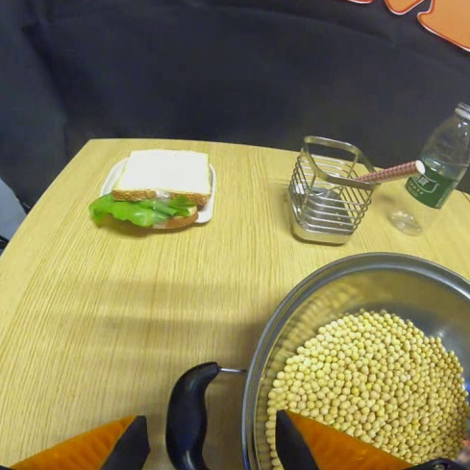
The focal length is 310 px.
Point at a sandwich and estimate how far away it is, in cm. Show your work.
Position in the image: (159, 193)
Opposite edges: (111, 189), (211, 189)
Apparent size = 211 − 111 = 100 px
Real size ≈ 11.0 cm
Distance from the camera = focal length × real size ÷ apparent size = 310 × 11.0 ÷ 100 = 34.1 cm
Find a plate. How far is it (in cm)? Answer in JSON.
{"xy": [206, 215], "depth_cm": 34.6}
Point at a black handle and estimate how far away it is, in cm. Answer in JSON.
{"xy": [189, 412], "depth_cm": 15.0}
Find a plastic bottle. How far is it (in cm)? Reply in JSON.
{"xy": [445, 155], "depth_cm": 26.1}
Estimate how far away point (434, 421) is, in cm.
19.6
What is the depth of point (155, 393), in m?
0.223
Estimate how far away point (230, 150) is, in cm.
49.2
